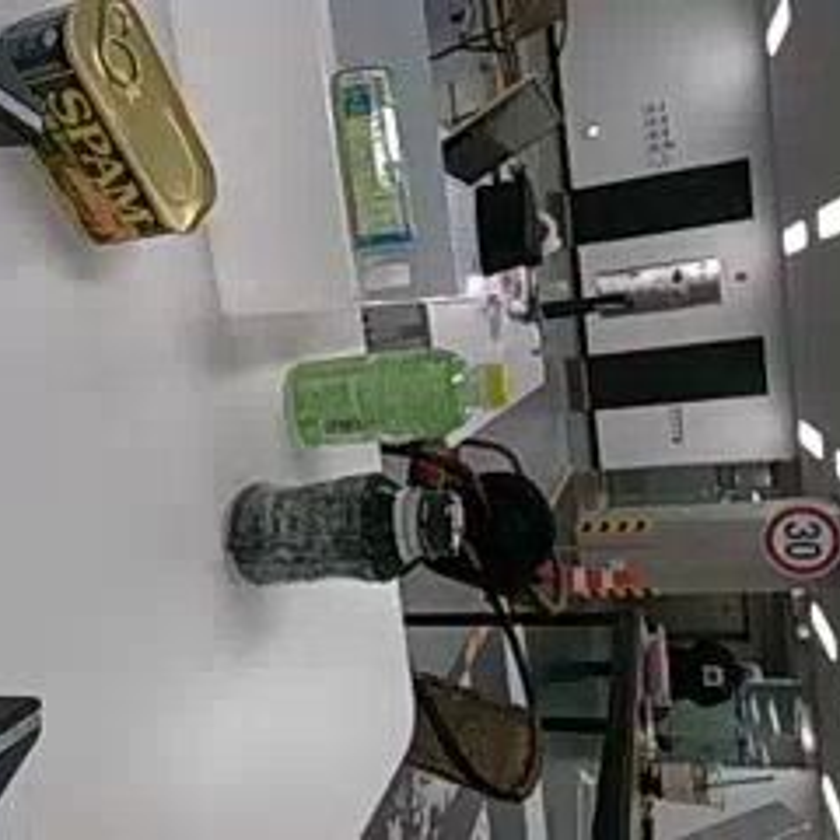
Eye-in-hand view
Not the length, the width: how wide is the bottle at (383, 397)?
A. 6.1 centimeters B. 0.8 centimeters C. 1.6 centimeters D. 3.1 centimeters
A
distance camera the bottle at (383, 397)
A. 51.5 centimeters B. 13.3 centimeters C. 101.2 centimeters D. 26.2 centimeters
A
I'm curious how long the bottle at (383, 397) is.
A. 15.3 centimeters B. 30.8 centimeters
A
